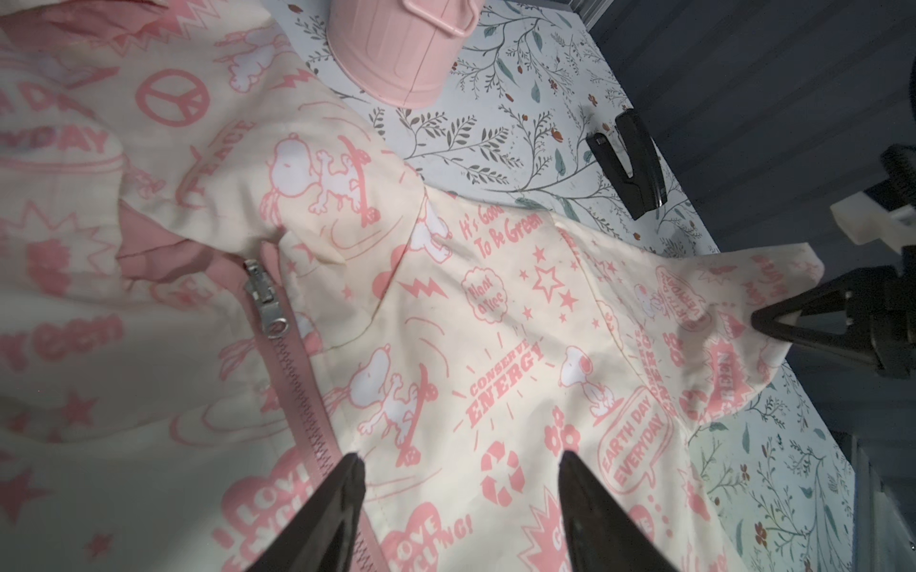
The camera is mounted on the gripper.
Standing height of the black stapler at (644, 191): 1.7 inches
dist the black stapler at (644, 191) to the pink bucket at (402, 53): 10.8 inches
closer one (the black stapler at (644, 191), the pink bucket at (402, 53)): the pink bucket
